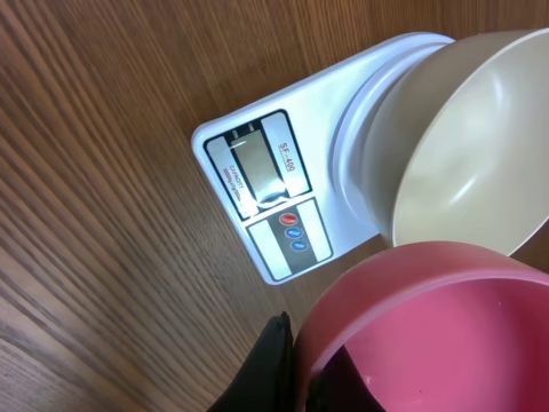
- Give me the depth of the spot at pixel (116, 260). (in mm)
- 267 mm
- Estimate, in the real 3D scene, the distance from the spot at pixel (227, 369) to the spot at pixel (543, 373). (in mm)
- 321 mm
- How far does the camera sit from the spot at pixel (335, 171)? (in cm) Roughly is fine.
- 26 cm
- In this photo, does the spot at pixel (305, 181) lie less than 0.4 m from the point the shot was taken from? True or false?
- true
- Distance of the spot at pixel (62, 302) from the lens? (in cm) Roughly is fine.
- 27 cm
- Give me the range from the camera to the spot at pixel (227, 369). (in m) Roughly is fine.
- 0.37 m
